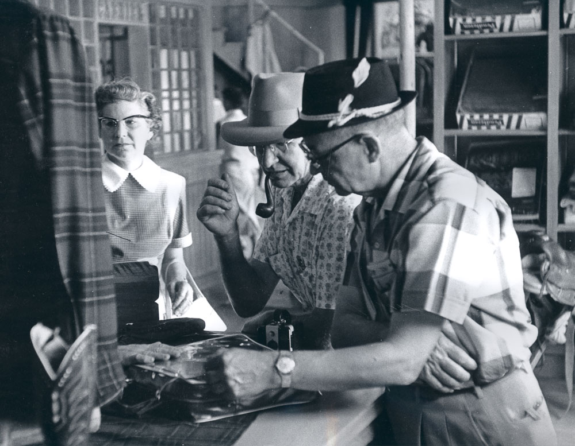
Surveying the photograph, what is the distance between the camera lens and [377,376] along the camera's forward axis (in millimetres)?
1364

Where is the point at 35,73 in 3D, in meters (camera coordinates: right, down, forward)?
(-0.59, -0.35, 1.54)

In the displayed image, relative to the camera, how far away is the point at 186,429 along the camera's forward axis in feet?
4.55

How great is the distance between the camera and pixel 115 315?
5.39 feet

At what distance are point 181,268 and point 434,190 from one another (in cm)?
78

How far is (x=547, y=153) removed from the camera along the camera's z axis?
5.41 ft

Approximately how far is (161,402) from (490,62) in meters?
1.13

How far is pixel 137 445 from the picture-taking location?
1384 millimetres

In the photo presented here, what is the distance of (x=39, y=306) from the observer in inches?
65.3

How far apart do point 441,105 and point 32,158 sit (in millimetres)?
1011

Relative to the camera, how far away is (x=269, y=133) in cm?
162

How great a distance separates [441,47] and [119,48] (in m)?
0.84

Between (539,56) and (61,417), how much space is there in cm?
146

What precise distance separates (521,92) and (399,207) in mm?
483

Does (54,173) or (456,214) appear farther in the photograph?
(54,173)

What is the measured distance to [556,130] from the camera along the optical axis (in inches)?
64.1

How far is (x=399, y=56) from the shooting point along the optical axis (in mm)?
1576

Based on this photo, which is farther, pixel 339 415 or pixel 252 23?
pixel 252 23

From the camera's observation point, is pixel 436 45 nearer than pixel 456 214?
No

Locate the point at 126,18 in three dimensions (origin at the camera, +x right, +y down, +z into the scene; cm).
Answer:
(-43, -55, 175)

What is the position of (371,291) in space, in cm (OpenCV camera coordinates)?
(19, 16, 151)
